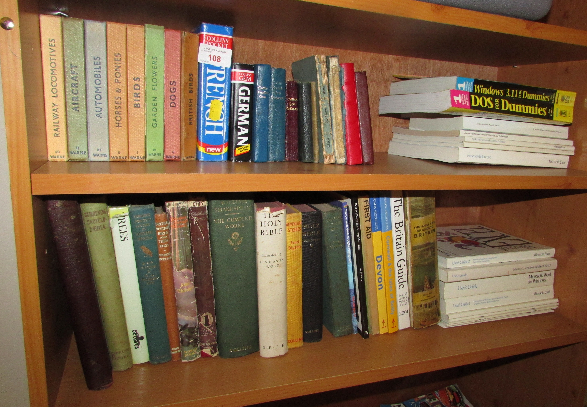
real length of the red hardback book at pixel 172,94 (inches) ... 5.9
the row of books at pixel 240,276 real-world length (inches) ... 17.5
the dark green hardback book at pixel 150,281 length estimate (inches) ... 7.3
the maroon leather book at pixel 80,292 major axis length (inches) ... 8.1
